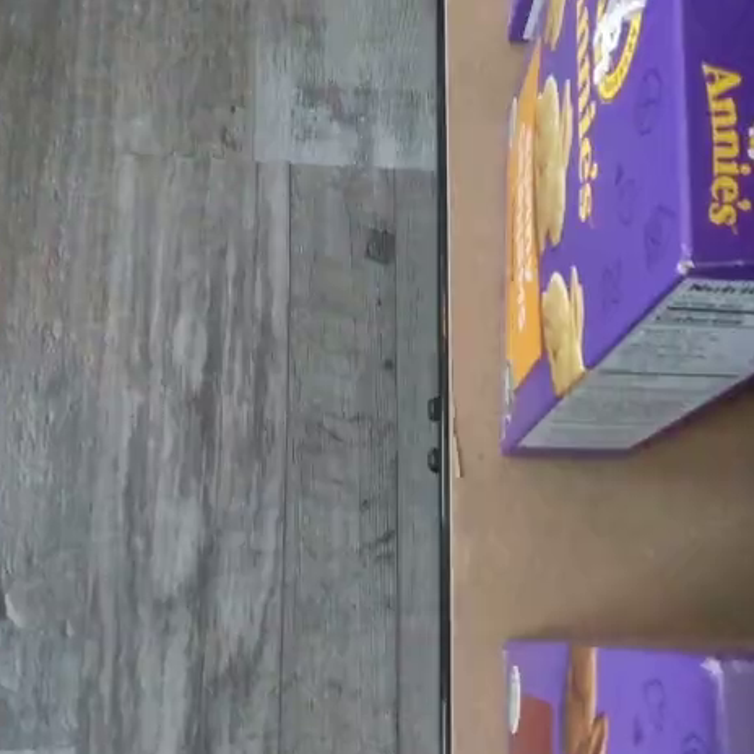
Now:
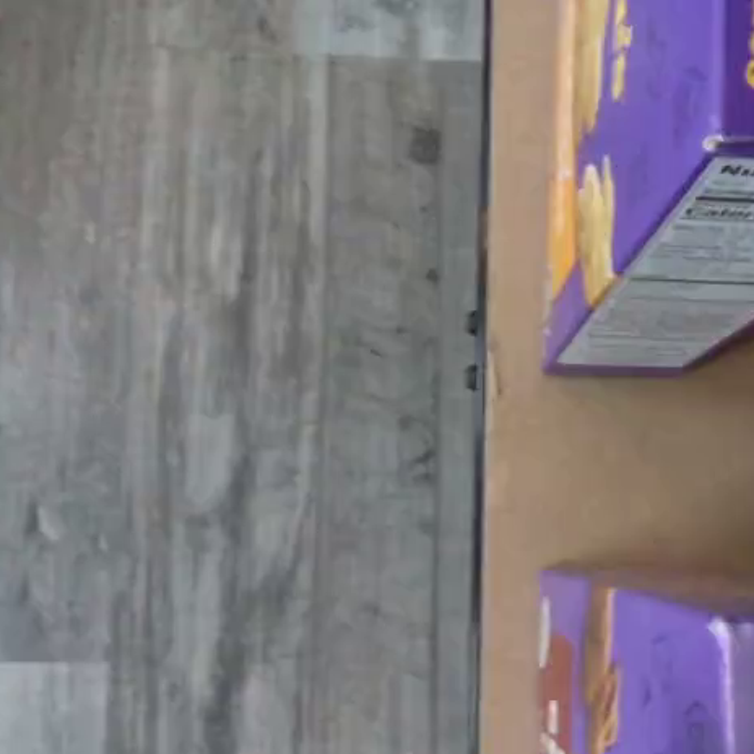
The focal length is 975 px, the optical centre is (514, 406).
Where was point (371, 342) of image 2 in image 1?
[332, 427]
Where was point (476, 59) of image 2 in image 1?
[428, 170]
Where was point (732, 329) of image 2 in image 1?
[680, 412]
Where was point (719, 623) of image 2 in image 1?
[711, 661]
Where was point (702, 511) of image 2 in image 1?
[652, 579]
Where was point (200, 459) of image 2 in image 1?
[166, 544]
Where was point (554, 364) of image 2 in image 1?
[516, 447]
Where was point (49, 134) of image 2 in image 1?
[18, 234]
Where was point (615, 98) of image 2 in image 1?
[582, 219]
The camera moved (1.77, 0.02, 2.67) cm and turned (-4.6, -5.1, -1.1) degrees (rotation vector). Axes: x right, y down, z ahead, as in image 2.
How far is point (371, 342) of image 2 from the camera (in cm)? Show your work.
In image 1: (332, 427)
Lens distortion: small
Without the rotation = (332, 427) rotated by (4.6, 5.1, 1.1) degrees = (421, 346)
Disparity in x = 421 - 371 = 50 px
Pixels from centre = 421 - 514 = -93 px
Depth = (focal length * move right - pixels from centre * move ahead) / disparity = (975 * 1.77 - (-93) * 2.67) / 50 = (1725.75 - (-248.31)) / 50 = 1974.06 / 50 = 39.5 cm
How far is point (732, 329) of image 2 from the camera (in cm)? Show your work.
In image 1: (680, 412)
Lens distortion: small
Without the rotation = (680, 412) rotated by (4.6, 5.1, 1.1) degrees = (772, 337)
Disparity in x = 772 - 732 = 40 px
Pixels from centre = 772 - 514 = 258 px
Depth = (focal length * move right - pixels from centre * move ahead) / disparity = (975 * 1.77 - 258 * 2.67) / 40 = (1725.75 - 688.86) / 40 = 1036.89 / 40 = 25.9 cm
